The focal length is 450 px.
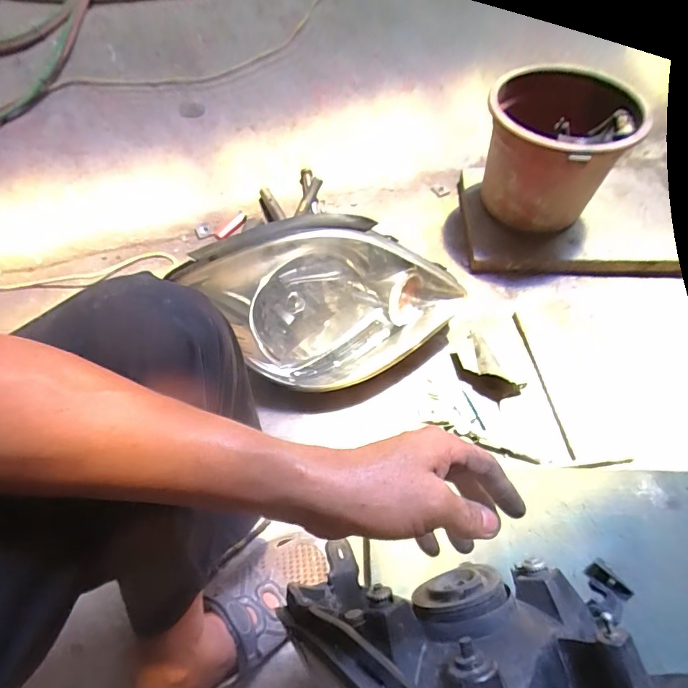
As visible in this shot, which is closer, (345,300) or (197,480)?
(197,480)

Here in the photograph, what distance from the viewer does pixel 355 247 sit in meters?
0.69

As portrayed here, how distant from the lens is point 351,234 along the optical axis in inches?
26.42

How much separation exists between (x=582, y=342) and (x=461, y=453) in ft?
2.10

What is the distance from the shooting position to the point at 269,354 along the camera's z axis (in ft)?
2.27

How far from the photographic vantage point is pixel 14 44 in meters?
1.06

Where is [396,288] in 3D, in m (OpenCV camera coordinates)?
(0.083, -0.089, 0.712)

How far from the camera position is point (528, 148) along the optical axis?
763 mm

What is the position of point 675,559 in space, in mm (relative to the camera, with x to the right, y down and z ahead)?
(425, 277, 574)

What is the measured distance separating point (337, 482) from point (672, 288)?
0.97m

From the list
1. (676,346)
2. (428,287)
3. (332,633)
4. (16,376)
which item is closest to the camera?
(16,376)

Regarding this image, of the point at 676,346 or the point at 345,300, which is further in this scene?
the point at 676,346

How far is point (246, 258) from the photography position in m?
0.65

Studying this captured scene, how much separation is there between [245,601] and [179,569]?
18.8 cm

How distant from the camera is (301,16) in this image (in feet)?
4.21

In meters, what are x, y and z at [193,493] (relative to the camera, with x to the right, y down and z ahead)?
(-0.083, 0.082, 0.247)

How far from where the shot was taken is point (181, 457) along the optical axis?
0.24m

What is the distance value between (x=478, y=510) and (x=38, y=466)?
0.25 m

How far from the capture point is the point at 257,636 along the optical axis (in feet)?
1.66

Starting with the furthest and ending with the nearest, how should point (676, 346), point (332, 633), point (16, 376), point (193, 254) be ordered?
point (676, 346) → point (193, 254) → point (332, 633) → point (16, 376)

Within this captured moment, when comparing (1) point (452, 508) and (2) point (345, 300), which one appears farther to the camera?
(2) point (345, 300)

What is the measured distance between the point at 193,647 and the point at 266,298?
0.46m

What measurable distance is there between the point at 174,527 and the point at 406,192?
896mm
